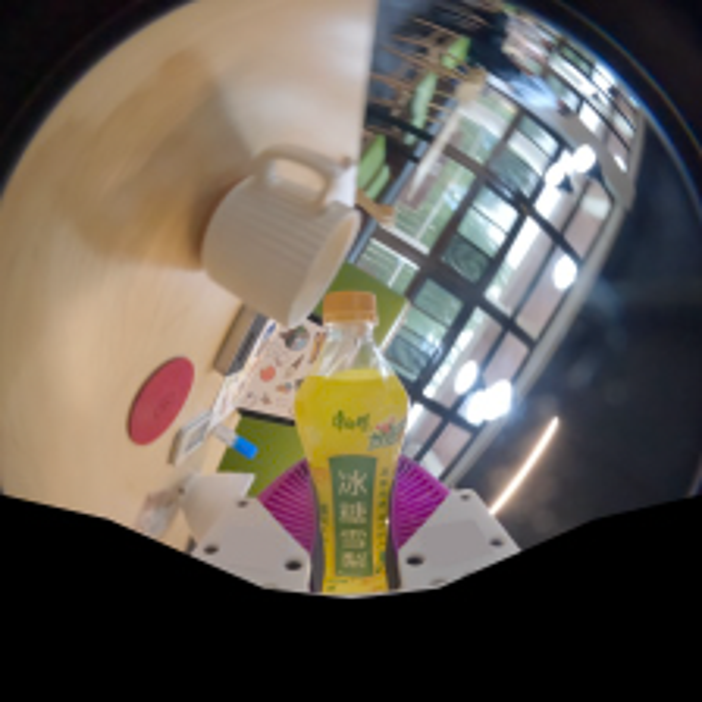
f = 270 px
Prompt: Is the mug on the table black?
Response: No, the mug is white.

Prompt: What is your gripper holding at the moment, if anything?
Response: It is holding a plastic bottle of yellow drink with an orange cap.

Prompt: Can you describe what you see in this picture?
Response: A fisheye view shows a gripper with purple fingers and a bottle of yellow drink, with a white mug and a red disc on a light wooden table and large windows in the background.

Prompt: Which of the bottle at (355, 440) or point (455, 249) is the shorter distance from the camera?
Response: The bottle at (355, 440).

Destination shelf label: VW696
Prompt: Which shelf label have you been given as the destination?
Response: Shelf label VW696

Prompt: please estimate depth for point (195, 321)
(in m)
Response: 0.20m.

